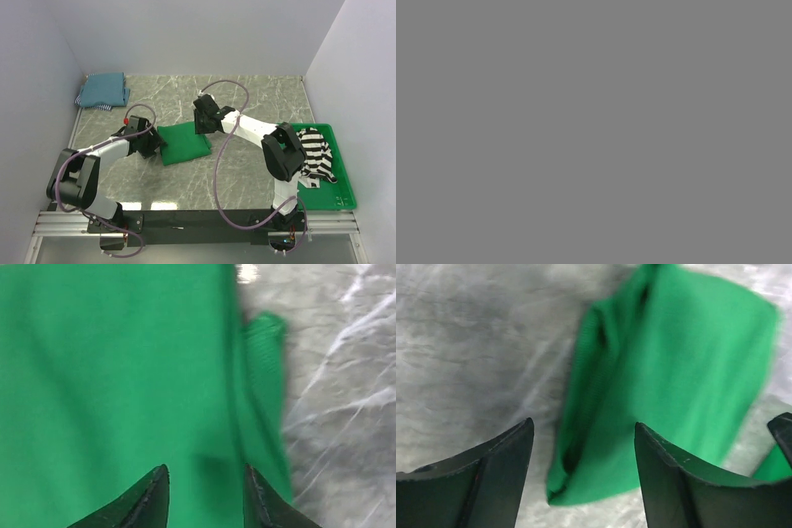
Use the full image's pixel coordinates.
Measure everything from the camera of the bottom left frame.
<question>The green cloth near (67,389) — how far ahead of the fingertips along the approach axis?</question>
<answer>Estimated 49 mm.</answer>
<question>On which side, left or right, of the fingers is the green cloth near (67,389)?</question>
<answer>My answer: left.</answer>
